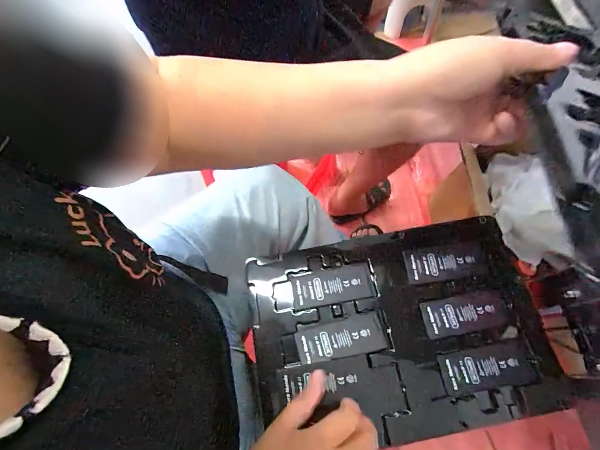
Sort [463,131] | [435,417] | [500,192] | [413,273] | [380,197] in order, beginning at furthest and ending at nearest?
[380,197]
[500,192]
[413,273]
[435,417]
[463,131]

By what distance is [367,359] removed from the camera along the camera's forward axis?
0.335 meters

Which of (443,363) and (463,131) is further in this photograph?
(443,363)

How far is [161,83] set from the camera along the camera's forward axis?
25.5 cm

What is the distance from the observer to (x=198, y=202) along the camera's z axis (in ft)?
1.514

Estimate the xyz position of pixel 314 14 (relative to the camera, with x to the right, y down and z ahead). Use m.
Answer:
(0.024, -0.357, 0.539)

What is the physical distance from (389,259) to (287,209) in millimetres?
210

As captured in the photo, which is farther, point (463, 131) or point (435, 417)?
point (435, 417)

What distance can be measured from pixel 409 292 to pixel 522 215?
52.8cm

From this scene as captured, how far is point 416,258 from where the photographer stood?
1.245ft

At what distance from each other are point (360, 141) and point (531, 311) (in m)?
0.299

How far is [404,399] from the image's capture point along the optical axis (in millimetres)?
319

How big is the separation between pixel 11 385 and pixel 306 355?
0.254 m

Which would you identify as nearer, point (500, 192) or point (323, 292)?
point (323, 292)

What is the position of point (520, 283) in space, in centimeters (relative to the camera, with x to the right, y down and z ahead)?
(26.4, 7.0, 36.1)

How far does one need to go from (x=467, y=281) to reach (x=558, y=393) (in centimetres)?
14.0

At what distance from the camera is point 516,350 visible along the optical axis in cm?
33.5

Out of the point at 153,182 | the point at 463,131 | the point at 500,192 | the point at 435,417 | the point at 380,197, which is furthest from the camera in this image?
the point at 380,197

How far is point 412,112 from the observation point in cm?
21.0

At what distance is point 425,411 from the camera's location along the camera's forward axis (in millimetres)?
316

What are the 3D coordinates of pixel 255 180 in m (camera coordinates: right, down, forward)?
(-0.072, -0.071, 0.500)

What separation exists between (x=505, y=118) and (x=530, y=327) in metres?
0.261

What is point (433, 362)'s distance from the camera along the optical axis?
33.4 cm
